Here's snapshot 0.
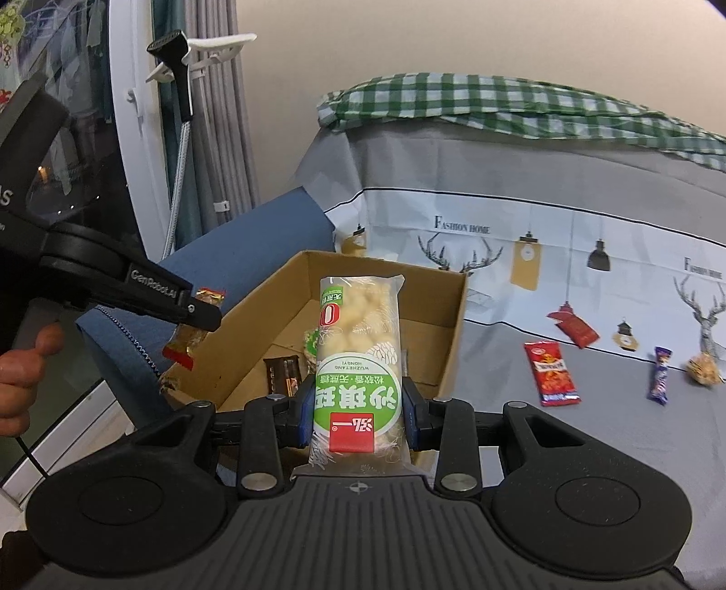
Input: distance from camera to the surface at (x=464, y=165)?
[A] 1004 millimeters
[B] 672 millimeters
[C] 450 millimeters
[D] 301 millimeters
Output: B
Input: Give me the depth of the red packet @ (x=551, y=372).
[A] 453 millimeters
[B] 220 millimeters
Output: A
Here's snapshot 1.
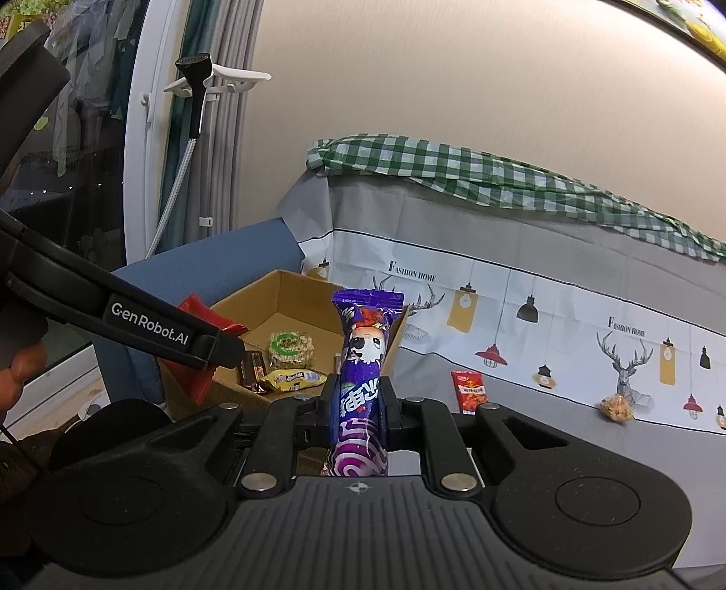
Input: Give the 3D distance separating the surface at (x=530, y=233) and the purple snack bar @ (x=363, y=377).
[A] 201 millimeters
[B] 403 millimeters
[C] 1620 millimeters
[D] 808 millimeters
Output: D
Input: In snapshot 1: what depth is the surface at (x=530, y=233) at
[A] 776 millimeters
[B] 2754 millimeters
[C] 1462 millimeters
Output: A
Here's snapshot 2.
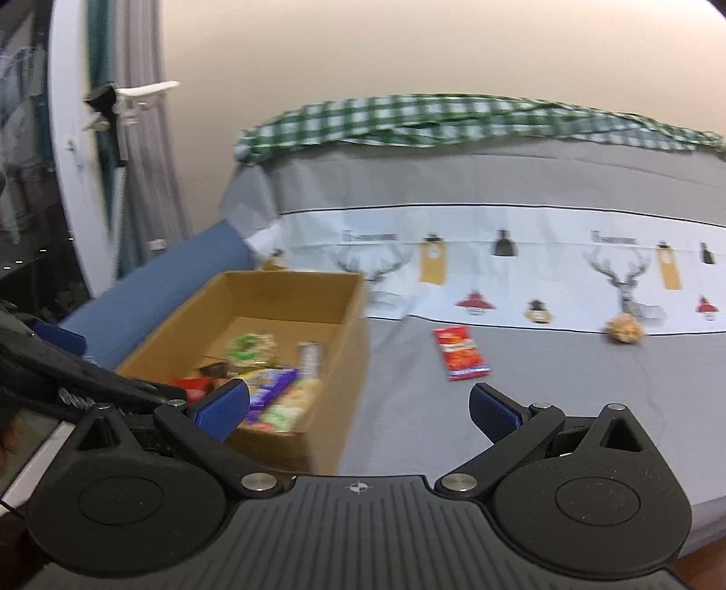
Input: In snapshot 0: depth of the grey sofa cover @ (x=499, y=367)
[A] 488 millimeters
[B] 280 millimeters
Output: A
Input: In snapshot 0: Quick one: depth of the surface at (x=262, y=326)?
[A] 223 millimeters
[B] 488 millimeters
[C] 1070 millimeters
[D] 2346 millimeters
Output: B
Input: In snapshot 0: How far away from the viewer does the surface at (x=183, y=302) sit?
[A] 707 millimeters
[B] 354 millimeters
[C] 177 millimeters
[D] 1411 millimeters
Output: C
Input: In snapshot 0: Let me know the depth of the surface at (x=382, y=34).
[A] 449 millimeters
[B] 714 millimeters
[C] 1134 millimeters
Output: B
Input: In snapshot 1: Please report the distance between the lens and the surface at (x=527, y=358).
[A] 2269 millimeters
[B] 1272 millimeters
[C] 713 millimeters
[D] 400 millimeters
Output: C
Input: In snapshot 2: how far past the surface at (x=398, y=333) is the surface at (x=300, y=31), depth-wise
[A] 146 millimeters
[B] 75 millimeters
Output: A
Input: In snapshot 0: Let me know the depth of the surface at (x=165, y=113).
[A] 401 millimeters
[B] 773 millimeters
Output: B
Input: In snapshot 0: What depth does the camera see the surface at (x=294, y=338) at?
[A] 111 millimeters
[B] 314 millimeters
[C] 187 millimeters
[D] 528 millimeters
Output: D
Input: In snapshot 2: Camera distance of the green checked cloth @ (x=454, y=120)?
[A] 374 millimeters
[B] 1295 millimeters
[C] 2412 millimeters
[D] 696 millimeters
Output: D
